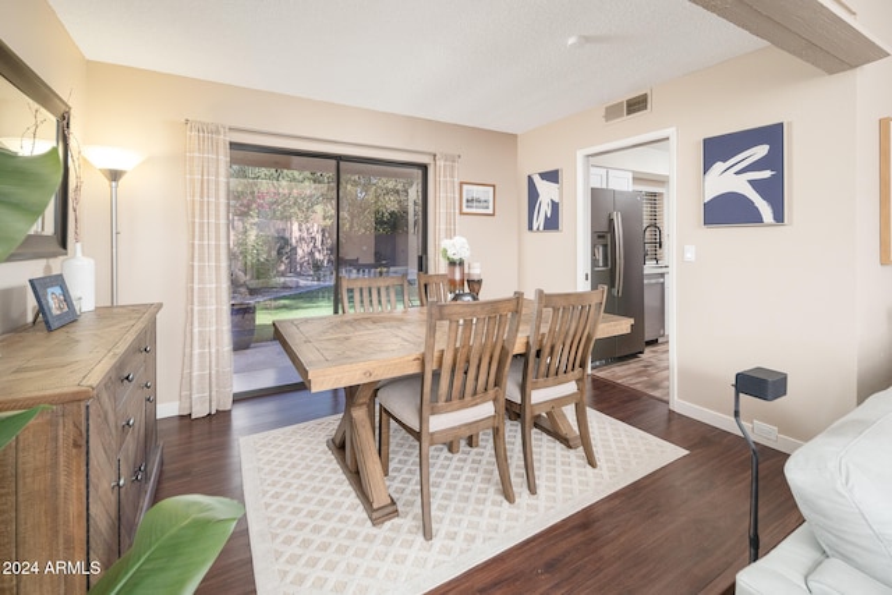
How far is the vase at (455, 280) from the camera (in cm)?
284.8
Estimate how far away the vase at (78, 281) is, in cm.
213.3
